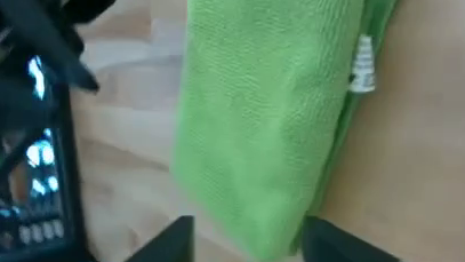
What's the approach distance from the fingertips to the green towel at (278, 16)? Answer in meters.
0.072 m
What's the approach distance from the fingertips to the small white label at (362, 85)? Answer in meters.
0.054 m
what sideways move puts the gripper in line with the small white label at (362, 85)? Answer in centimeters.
right: 4.5 cm
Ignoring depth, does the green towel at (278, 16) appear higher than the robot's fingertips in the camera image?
yes
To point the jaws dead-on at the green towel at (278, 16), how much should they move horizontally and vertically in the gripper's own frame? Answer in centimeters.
right: 1.3 cm / up: 6.1 cm
